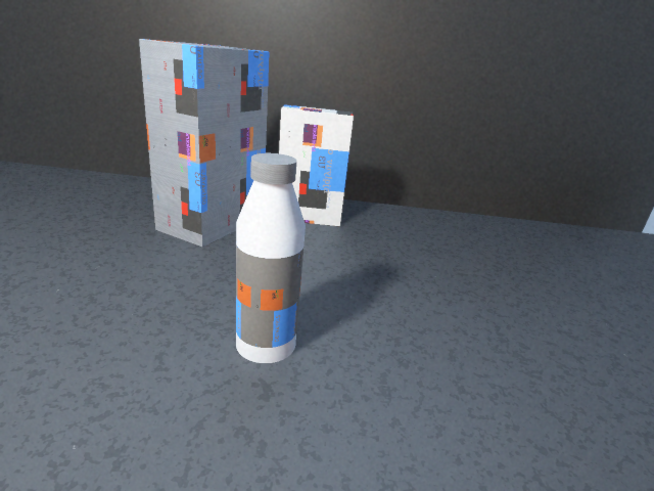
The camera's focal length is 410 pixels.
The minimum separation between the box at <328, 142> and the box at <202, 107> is 2 centimetres.
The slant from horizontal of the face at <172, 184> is 90 degrees.
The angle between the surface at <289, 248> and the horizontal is 90 degrees.
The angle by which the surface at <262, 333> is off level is 90 degrees.
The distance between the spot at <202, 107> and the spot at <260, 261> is 22 centimetres.
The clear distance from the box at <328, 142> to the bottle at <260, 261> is 24 centimetres.
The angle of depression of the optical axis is 25 degrees.
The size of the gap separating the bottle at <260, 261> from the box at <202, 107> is 16 centimetres.
